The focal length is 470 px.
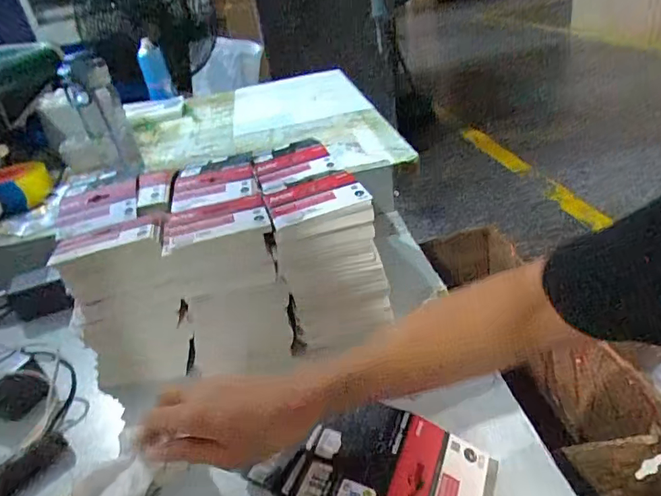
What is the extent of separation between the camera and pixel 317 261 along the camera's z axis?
0.477 metres

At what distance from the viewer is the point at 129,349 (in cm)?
48.3

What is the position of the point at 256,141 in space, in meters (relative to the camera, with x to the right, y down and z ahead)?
(-0.156, -0.222, 0.971)

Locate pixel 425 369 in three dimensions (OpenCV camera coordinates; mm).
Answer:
(72, 92, 354)

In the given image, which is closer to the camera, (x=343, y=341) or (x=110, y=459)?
(x=110, y=459)

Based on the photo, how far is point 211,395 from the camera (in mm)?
320

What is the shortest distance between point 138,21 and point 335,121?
138.1 centimetres

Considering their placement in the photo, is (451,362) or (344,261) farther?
(344,261)

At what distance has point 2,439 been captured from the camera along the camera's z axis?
0.472 m

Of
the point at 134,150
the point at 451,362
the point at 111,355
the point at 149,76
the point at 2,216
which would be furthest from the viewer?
the point at 149,76

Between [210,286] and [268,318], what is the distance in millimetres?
71

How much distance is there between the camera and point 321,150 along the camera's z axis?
0.618m

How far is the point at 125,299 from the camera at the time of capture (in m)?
0.462

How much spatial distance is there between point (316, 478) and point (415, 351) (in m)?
0.118

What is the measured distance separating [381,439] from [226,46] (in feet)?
7.095

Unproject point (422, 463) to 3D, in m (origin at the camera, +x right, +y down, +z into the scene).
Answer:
(0.068, 0.161, 0.347)

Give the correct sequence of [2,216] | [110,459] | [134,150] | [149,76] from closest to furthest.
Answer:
[110,459], [2,216], [134,150], [149,76]

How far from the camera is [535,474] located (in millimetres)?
370

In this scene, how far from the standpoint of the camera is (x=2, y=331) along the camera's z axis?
2.024 ft

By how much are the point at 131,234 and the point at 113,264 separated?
0.041 meters

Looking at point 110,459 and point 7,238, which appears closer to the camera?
point 110,459

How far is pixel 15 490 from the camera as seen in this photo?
413 millimetres

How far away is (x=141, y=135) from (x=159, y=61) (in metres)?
0.299
